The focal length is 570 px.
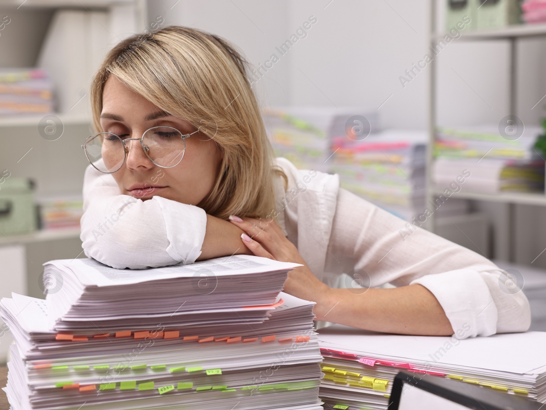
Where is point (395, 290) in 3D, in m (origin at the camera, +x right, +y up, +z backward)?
(0.19, -0.13, -0.87)

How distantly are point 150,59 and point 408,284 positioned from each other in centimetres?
57

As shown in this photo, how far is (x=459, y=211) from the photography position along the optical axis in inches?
92.2

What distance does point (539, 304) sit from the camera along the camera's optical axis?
6.09 ft

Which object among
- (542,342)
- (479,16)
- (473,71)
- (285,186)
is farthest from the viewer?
(473,71)

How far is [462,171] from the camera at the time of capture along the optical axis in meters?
2.08

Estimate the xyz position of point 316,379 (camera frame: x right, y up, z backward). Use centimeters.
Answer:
(5, -20, -65)

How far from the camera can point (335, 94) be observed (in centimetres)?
302

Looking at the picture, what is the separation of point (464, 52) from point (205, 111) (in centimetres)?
187

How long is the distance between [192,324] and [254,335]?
72mm

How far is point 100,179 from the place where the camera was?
1.01 m

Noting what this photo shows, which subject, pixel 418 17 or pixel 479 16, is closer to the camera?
pixel 479 16

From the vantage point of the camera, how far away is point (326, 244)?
106cm

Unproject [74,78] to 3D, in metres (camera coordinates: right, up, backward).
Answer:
(-0.81, 0.51, -2.34)

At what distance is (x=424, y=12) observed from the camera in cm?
245

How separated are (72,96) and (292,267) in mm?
1989

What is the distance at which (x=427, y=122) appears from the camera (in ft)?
7.14

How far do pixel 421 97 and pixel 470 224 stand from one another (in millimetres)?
620

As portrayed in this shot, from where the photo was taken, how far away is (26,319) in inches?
23.3

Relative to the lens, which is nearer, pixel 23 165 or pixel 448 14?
pixel 448 14

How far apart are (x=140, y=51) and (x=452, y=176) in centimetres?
153

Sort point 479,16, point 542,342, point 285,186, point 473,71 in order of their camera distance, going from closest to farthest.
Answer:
point 542,342 < point 285,186 < point 479,16 < point 473,71

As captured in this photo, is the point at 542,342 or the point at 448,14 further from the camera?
the point at 448,14
